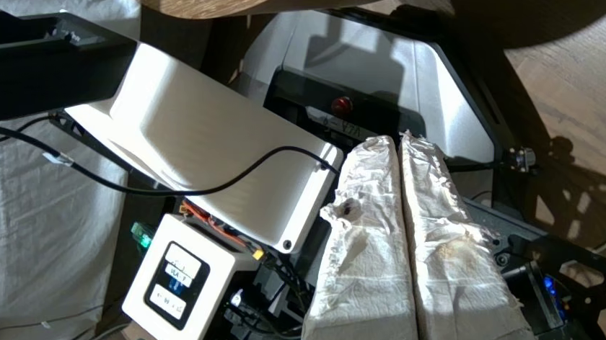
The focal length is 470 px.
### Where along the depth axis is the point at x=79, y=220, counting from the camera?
44.0 inches

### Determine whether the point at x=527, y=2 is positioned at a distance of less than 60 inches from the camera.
yes

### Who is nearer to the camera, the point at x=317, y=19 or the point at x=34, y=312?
the point at x=317, y=19

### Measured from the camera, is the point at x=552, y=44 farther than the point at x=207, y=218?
yes

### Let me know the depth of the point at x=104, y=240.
48.7 inches

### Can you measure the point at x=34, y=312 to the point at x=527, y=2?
52.3 inches

